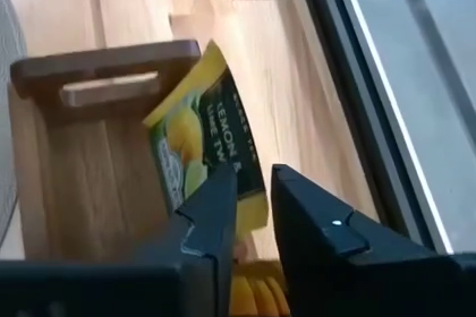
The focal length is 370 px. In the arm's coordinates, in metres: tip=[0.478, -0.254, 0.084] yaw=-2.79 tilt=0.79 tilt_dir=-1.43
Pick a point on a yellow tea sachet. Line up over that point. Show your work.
Yellow tea sachet: pixel (202, 135)
Where the gripper would land: (254, 191)
Offset right in the image ≈ -0.014 m
Offset up in the image ≈ 0.023 m
Image right, in the arm's axes = (cos(yaw), sin(yaw)) = (cos(-2.79), sin(-2.79)) = (-0.939, -0.344)
Image up, in the arm's axes = (-sin(yaw), cos(yaw)) = (0.344, -0.939)
Move = offset right × image right + offset up × image up = -0.014 × (-0.939, -0.344) + 0.023 × (0.344, -0.939) = (0.021, -0.017) m
Target = tip + move = (0.478, -0.254) + (0.021, -0.017) = (0.499, -0.271) m
Length of the move = √(0.021² + (-0.017)²) = 0.027 m
Already lined up (within 0.02 m)? 0.027 ≥ 0.02, so no
